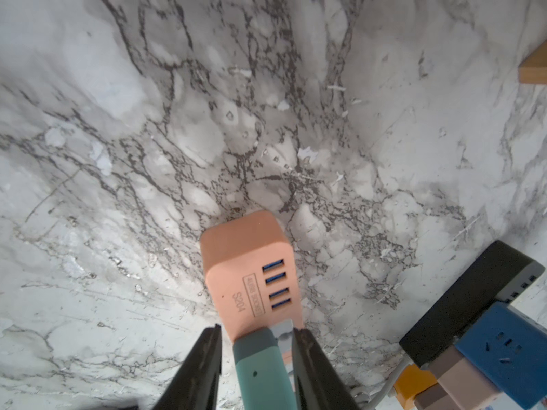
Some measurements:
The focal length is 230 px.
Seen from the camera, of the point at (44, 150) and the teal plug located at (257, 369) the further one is the teal plug located at (257, 369).
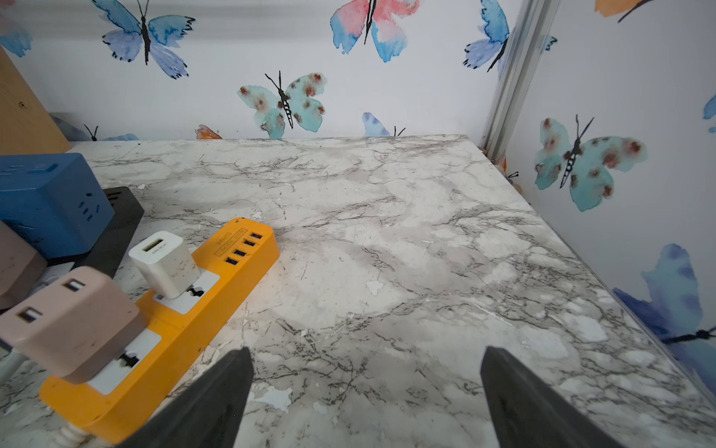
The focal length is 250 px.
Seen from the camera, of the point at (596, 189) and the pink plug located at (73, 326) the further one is the point at (596, 189).
